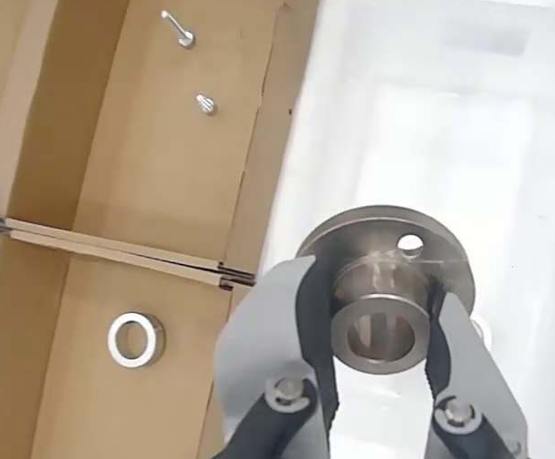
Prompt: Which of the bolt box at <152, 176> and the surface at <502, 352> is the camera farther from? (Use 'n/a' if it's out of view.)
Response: bolt box at <152, 176>

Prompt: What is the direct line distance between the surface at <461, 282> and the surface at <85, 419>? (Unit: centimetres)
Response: 43.1

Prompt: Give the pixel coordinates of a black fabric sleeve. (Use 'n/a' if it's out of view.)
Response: n/a

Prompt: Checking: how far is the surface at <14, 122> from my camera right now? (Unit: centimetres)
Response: 46.7

